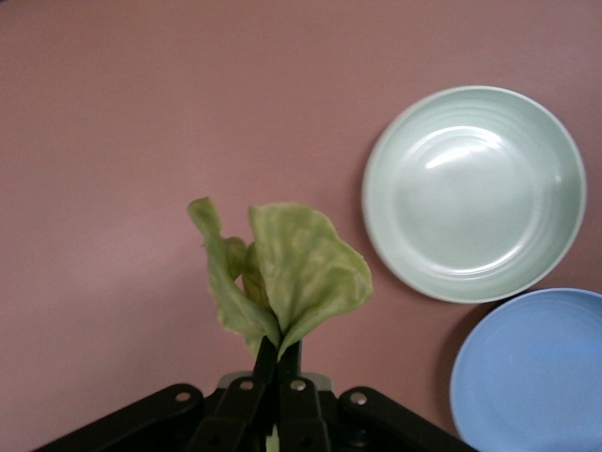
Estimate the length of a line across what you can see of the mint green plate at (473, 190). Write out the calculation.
Real size ≈ 19.7 cm
Opposite edges: (474, 87), (474, 302)
Size in pixels = 302 − 87 = 215 px
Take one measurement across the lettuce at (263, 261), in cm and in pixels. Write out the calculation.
Real size ≈ 6.1 cm
Opposite edges: (212, 293), (329, 220)
Size in pixels = √((329 − 212)² + (293 − 220)²) = 138 px
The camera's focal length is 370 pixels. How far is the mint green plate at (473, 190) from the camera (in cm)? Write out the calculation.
Distance = focal length × real size / size in pixels = 370 × 19.7 / 215 = 33.9 cm
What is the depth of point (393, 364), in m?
0.361
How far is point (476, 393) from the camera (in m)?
0.350
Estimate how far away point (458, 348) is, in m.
0.357
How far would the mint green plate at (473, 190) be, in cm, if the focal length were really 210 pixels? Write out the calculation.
Distance = focal length × real size / size in pixels = 210 × 19.7 / 215 = 19.2 cm
